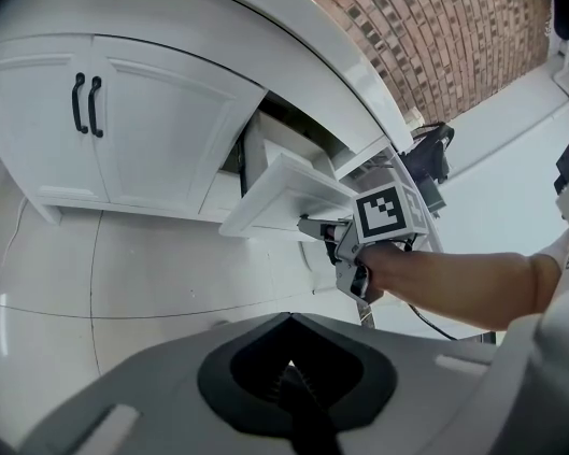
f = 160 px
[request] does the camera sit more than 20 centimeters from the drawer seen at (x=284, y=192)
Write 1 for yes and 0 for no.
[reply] 1
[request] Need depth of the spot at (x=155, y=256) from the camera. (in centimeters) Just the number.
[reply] 53.6
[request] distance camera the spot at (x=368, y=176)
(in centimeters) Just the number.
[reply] 120.4
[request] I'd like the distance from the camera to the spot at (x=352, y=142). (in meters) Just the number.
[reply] 0.382
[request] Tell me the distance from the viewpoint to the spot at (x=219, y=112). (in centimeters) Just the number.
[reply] 26.0
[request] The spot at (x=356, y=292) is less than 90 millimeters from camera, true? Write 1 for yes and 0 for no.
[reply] 0
